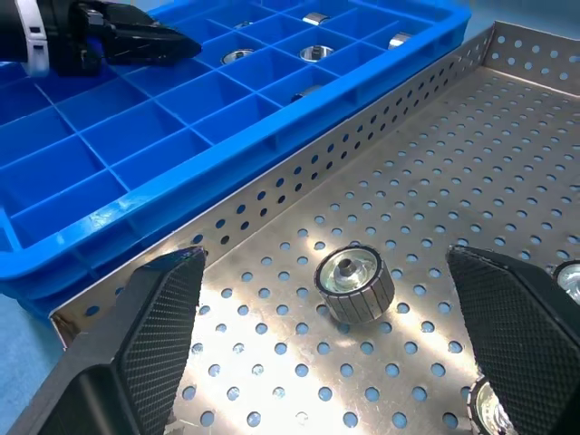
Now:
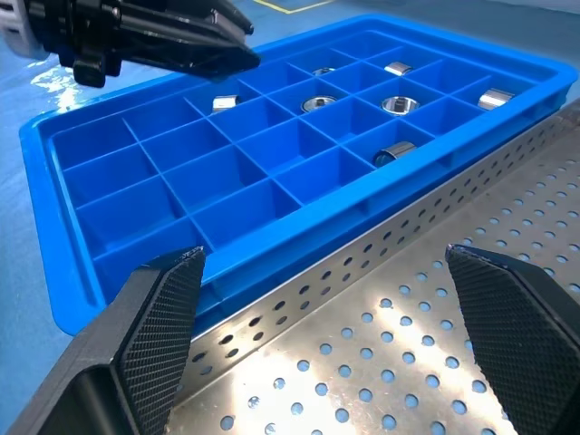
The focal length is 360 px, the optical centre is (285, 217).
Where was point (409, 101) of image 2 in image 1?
[324, 49]
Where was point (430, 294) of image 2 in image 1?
[343, 221]
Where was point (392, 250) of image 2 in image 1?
[308, 186]
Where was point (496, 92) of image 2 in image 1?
[401, 35]
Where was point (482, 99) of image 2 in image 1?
[391, 42]
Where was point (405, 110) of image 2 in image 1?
[322, 57]
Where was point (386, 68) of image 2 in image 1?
[304, 19]
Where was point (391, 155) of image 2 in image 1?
[301, 96]
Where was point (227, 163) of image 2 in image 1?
[147, 118]
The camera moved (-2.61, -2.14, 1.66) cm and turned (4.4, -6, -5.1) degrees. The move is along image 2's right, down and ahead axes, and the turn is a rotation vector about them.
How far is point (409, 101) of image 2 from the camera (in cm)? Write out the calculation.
Same point in image 1: (324, 49)
Lens distortion: small
Without the rotation = (324, 49) rotated by (-4.4, 6, 5.1) degrees = (374, 84)
Shift in x = 374 - 409 = -35 px
Pixels from centre = 374 - 285 = 89 px
Depth = (focal length * move right - pixels from centre * move ahead) / shift = (360 * (-2.61) - 89 * 1.66) / (-35) = (-939.6 - 147.74) / (-35) = -1087.34 / (-35) = 31.1 cm
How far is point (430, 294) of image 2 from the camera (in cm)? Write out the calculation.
Same point in image 1: (343, 221)
Lens distortion: small
Without the rotation = (343, 221) rotated by (-4.4, 6, 5.1) degrees = (381, 256)
Shift in x = 381 - 430 = -49 px
Pixels from centre = 381 - 285 = 96 px
Depth = (focal length * move right - pixels from centre * move ahead) / shift = (360 * (-2.61) - 96 * 1.66) / (-49) = (-939.6 - 159.36) / (-49) = -1098.96 / (-49) = 22.4 cm
